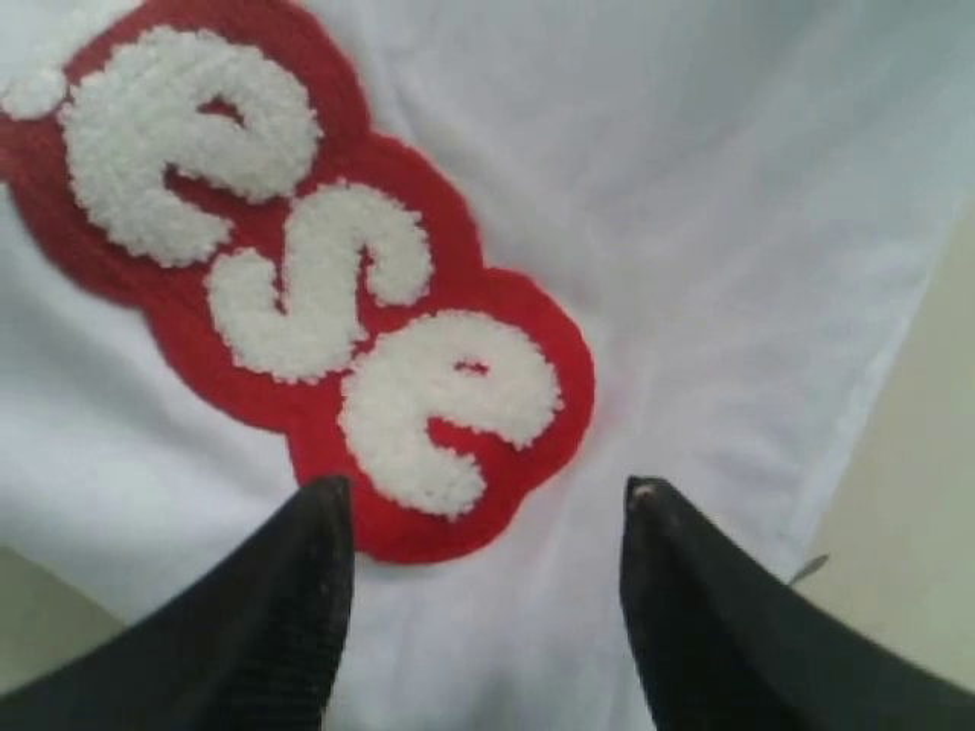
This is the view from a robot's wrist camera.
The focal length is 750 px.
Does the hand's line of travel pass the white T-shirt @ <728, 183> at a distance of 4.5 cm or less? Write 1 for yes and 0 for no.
0
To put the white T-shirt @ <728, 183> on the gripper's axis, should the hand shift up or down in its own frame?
up
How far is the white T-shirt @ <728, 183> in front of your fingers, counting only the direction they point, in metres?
0.076 m
